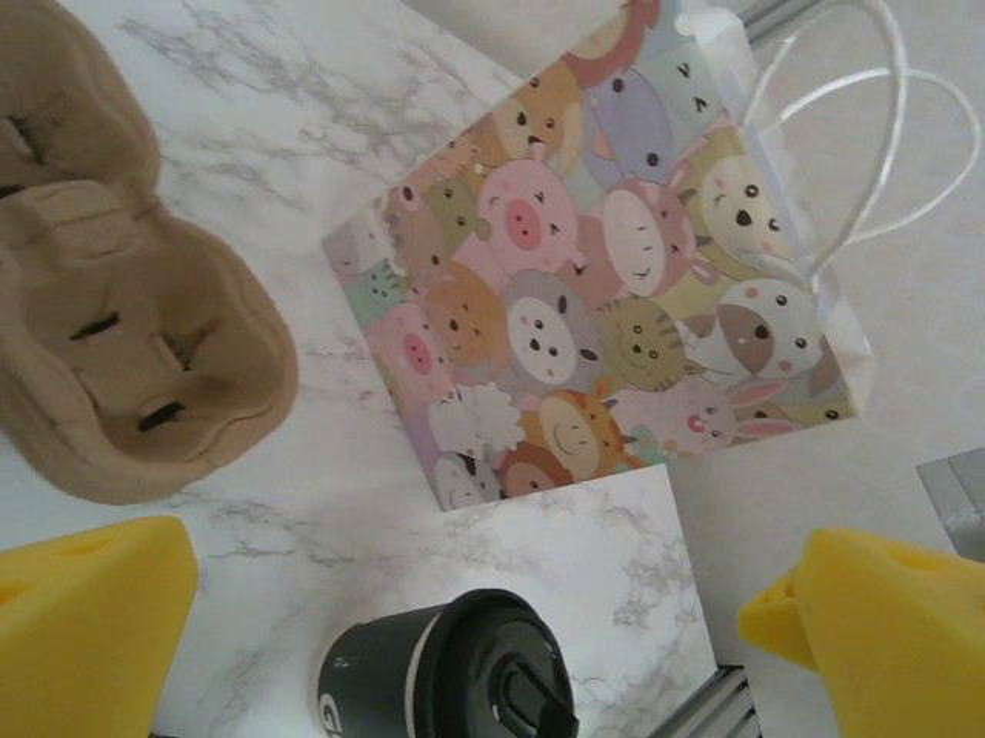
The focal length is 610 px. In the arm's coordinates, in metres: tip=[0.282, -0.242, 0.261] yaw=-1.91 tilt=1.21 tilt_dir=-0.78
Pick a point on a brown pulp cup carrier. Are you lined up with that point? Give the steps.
Brown pulp cup carrier: at (108, 308)
Where the gripper would land, going straight down: (42, 627)
Offset right in the picture ≈ -0.027 m (measured parallel to the ground, though from here the point appears right of the landing spot)
Offset up in the picture ≈ 0.123 m
Picture right, in the arm's axes = (cos(yaw), sin(yaw)) = (cos(-1.91), sin(-1.91)) = (-0.333, -0.943)
Picture up, in the arm's axes = (-sin(yaw), cos(yaw)) = (0.943, -0.333)
Move = offset right × picture right + offset up × picture up = -0.027 × (-0.333, -0.943) + 0.123 × (0.943, -0.333) = (0.125, -0.015) m
Target = tip + move = (0.282, -0.242) + (0.125, -0.015) = (0.407, -0.257) m
Length of the move = √(0.125² + (-0.015)²) = 0.126 m
Lined up (within 0.02 m)? 0.126 ≥ 0.02, so no
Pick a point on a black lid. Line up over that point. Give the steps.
Black lid: at (454, 677)
Where the gripper would land, going straight down: (42, 627)
Offset right in the picture ≈ 0.123 m
Offset up in the picture ≈ -0.015 m
Picture right, in the arm's axes = (cos(yaw), sin(yaw)) = (cos(-1.91), sin(-1.91)) = (-0.333, -0.943)
Picture up, in the arm's axes = (-sin(yaw), cos(yaw)) = (0.943, -0.333)
Move = offset right × picture right + offset up × picture up = 0.123 × (-0.333, -0.943) + (-0.015) × (0.943, -0.333) = (-0.055, -0.111) m
Target = tip + move = (0.282, -0.242) + (-0.055, -0.111) = (0.227, -0.353) m
Length of the move = √((-0.055)² + (-0.111)²) = 0.124 m
Lined up already (within 0.02 m)? 0.124 ≥ 0.02, so no
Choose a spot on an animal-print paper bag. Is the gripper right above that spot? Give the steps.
Animal-print paper bag: at (601, 308)
Where the gripper would land, going straight down: (42, 627)
Offset right in the picture ≈ 0.150 m
Offset up in the picture ≈ 0.153 m
Picture right, in the arm's axes = (cos(yaw), sin(yaw)) = (cos(-1.91), sin(-1.91)) = (-0.333, -0.943)
Picture up, in the arm's axes = (-sin(yaw), cos(yaw)) = (0.943, -0.333)
Move = offset right × picture right + offset up × picture up = 0.150 × (-0.333, -0.943) + 0.153 × (0.943, -0.333) = (0.094, -0.192) m
Target = tip + move = (0.282, -0.242) + (0.094, -0.192) = (0.376, -0.434) m
Length of the move = √(0.094² + (-0.192)²) = 0.214 m
Lined up (within 0.02 m)? 0.214 ≥ 0.02, so no
